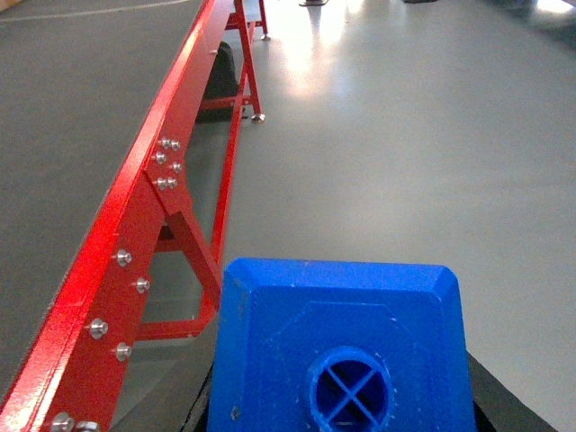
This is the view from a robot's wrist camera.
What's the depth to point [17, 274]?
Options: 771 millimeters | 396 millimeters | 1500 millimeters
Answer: 396 millimeters
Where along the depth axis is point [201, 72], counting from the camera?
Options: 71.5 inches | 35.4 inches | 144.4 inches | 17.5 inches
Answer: 35.4 inches
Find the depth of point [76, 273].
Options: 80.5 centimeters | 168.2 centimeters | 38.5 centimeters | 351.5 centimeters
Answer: 38.5 centimeters
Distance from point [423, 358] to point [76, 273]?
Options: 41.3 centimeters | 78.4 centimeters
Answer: 41.3 centimeters
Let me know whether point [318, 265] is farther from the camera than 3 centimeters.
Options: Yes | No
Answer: Yes
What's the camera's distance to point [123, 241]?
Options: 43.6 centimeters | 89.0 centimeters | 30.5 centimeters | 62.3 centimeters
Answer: 43.6 centimeters
